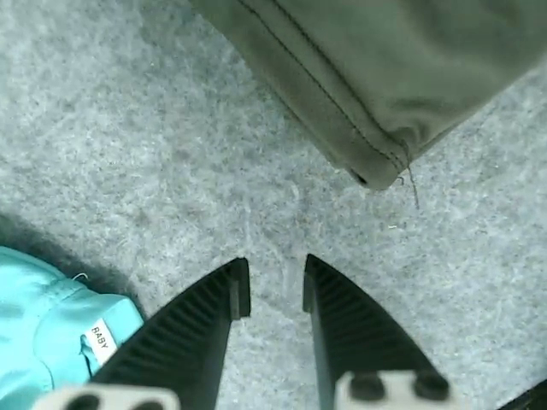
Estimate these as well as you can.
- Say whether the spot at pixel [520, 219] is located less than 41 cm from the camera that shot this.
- Yes
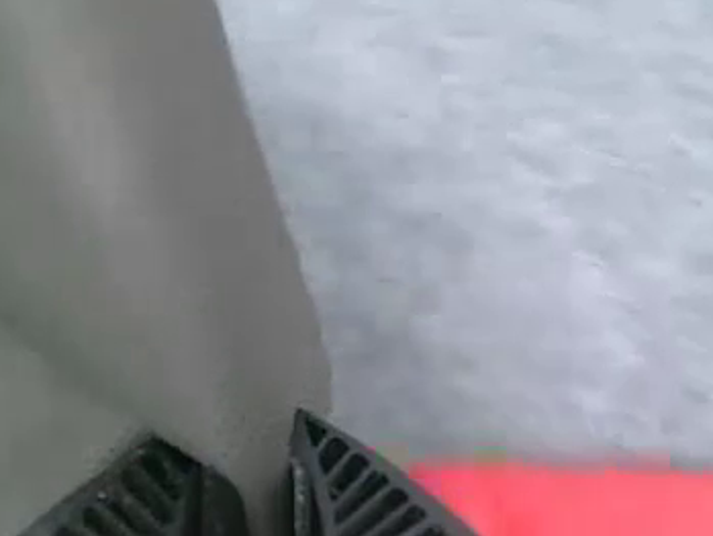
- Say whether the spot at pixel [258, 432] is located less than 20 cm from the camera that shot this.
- Yes
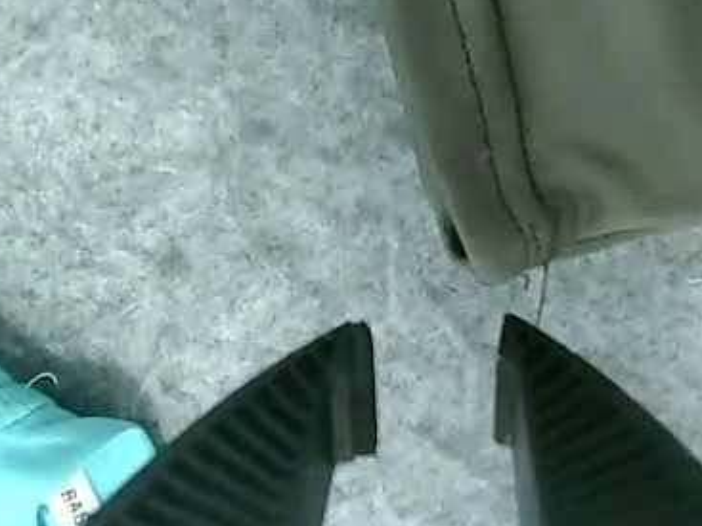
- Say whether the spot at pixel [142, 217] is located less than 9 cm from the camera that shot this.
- No
